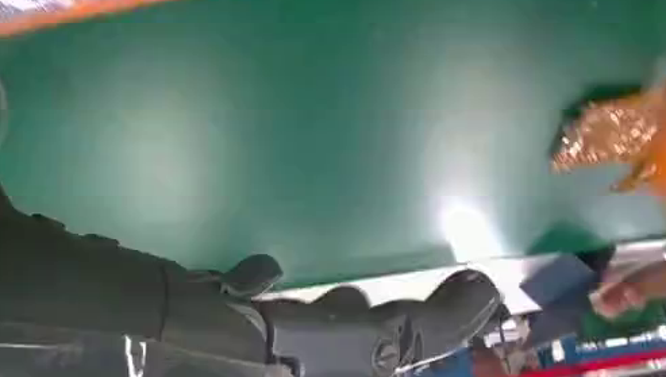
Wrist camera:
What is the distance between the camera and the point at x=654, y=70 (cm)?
42.6

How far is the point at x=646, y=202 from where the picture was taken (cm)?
71.9

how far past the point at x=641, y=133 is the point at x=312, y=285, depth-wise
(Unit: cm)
33.5

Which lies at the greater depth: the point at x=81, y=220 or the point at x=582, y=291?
point at x=582, y=291

